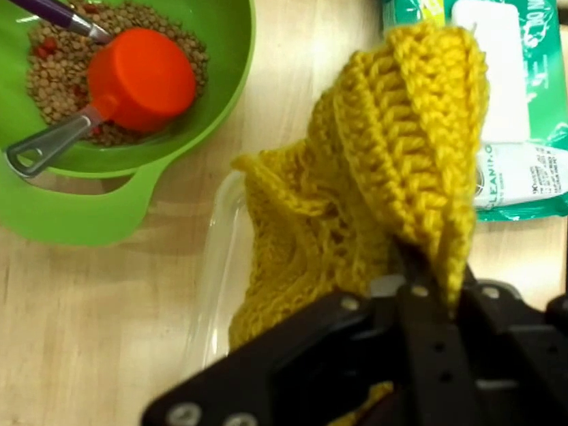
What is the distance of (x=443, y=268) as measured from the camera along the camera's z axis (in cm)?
13.3

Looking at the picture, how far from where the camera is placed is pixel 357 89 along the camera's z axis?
157 millimetres

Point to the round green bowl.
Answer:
(230, 51)

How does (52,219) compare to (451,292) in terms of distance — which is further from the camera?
(52,219)

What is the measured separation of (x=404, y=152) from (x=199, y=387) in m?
0.088

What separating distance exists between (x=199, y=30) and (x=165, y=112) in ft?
0.282

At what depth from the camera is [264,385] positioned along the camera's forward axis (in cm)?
9.2

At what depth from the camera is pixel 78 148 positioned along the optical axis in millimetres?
344

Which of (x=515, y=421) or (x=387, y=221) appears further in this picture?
(x=387, y=221)

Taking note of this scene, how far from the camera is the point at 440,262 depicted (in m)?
0.135

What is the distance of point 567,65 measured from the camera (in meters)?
0.409

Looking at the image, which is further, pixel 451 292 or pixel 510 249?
pixel 510 249

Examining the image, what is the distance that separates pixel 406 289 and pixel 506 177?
0.910 ft

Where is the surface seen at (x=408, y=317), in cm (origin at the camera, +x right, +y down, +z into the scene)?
(2.8, 2.4, 11.1)

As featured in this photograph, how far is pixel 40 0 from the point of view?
328 millimetres

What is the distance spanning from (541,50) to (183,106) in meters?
0.277

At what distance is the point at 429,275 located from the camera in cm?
13.6

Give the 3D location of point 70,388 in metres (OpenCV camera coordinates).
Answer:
(-0.152, 0.127, 0.377)
